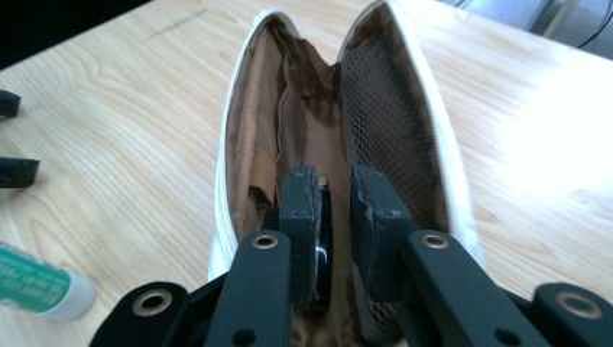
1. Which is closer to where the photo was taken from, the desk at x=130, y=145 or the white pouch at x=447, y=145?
The white pouch is closer.
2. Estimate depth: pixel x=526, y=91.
Its depth is about 0.294 metres.
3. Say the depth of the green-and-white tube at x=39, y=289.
Roughly 0.161 metres.
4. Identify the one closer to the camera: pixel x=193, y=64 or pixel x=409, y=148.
Going with pixel x=409, y=148.
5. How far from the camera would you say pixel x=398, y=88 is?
Around 0.170 metres.
